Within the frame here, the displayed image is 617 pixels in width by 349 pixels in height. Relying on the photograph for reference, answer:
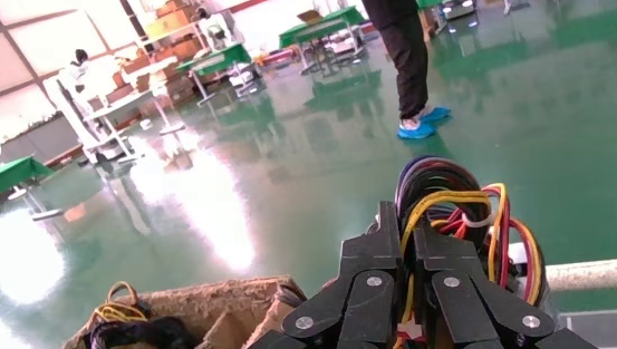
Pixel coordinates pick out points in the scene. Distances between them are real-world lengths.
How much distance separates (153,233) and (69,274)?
0.594m

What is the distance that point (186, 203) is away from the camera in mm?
3921

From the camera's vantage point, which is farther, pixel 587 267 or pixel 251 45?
pixel 251 45

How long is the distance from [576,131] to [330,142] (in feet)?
6.302

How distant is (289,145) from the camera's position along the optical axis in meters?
4.323

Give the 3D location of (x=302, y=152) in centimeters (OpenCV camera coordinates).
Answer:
(-3.0, -17.6, 403.3)

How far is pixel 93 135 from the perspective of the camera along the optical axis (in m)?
6.391

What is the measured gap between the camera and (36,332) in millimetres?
2899

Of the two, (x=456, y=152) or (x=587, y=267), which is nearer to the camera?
(x=587, y=267)

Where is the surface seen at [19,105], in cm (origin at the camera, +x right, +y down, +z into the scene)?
(-351.8, -83.0, 655.7)

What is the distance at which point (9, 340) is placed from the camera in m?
2.930

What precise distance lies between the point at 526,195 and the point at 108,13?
663.6 centimetres

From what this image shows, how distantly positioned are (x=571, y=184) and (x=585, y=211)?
24.3 centimetres

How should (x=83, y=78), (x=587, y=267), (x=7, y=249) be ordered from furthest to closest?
(x=83, y=78) > (x=7, y=249) > (x=587, y=267)

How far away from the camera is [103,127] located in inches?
257.28

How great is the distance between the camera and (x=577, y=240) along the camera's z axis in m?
1.832

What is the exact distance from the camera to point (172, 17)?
23.052 ft

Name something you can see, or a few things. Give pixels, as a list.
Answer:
- coloured wires (459, 203)
